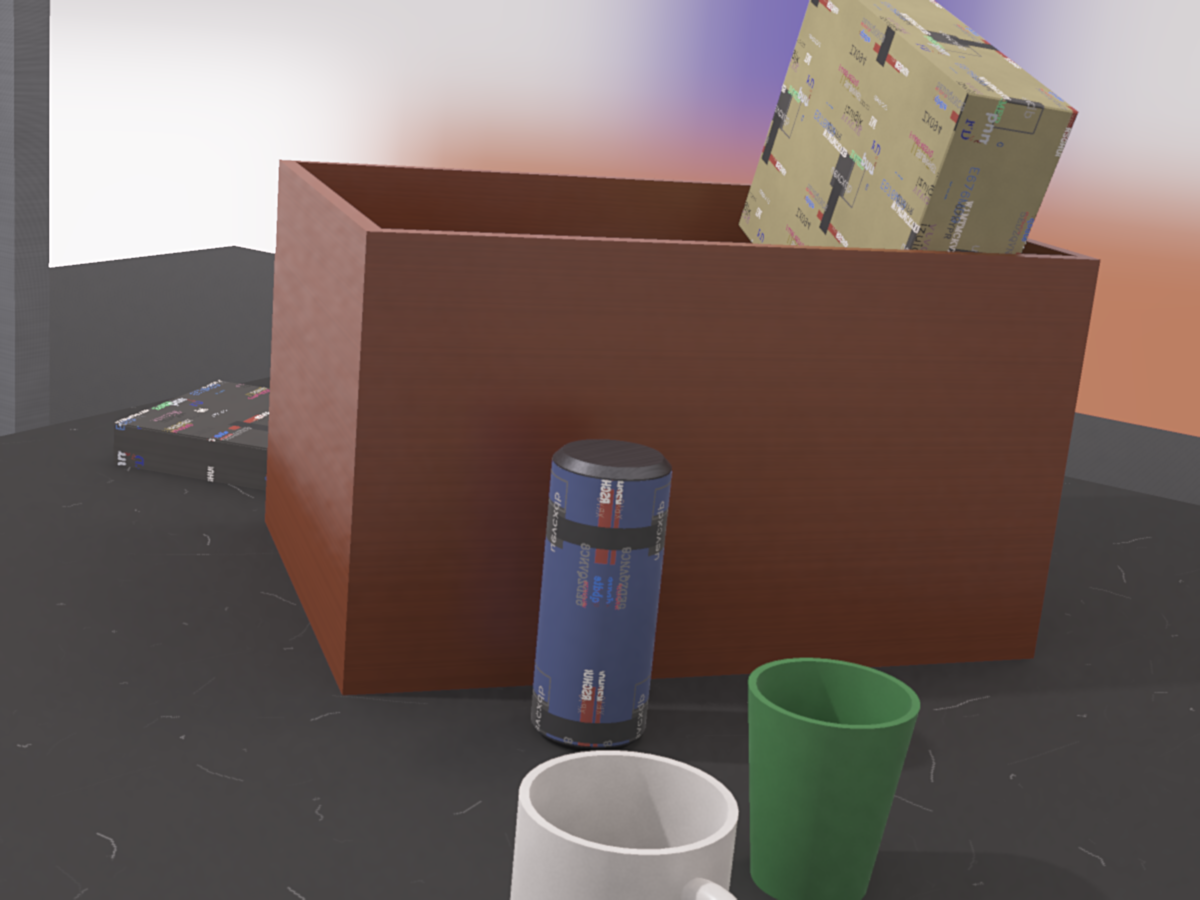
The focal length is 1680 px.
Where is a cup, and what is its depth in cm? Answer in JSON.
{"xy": [823, 773], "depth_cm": 62.1}
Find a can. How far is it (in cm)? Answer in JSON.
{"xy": [600, 593], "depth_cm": 73.4}
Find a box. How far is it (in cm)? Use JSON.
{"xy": [904, 136], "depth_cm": 85.0}
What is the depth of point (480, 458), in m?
0.78
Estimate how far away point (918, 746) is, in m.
0.80
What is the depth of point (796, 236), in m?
0.96
